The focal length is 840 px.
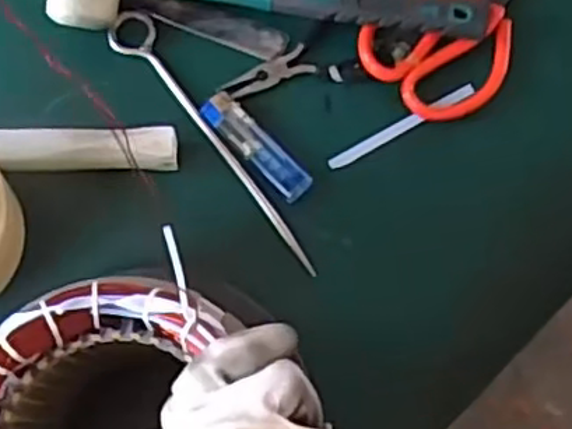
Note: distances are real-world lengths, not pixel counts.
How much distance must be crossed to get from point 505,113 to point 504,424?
80.9 cm

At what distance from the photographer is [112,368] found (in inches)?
20.12

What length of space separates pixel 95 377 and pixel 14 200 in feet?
0.387

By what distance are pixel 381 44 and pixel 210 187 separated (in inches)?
5.86

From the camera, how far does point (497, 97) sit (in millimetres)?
561

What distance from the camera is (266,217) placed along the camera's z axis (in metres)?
0.539

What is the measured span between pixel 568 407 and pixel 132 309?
102.0 cm

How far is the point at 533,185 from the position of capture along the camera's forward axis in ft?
1.807

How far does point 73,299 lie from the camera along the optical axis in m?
0.361

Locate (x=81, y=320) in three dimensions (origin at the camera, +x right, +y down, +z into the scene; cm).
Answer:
(-9.0, 4.7, 36.8)

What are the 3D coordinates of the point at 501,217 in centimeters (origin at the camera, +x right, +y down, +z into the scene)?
(13.9, 0.2, 55.3)

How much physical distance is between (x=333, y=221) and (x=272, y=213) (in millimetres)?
41

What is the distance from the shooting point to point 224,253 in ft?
1.773

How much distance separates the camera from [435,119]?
557 millimetres

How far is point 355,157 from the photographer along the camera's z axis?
552 millimetres

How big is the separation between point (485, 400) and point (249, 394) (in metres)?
1.000

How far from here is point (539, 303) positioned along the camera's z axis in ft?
1.798

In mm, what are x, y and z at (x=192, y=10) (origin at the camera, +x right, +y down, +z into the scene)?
(-64, -141, 574)
